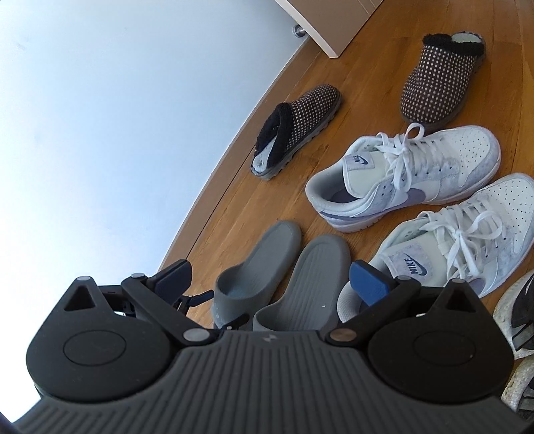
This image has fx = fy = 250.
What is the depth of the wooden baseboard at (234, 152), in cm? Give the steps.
Actual size ~ 5.1 cm
Endpoints: (227, 148), (245, 160)
Apparent size = sqrt((245 - 227)**2 + (160 - 148)**2) = 22 px
Distance from the camera = focal length * actual size / apparent size = 250 * 5.1 / 22 = 58.0 cm
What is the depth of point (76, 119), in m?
0.363
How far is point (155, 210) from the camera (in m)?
0.545
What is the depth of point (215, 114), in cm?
52.8
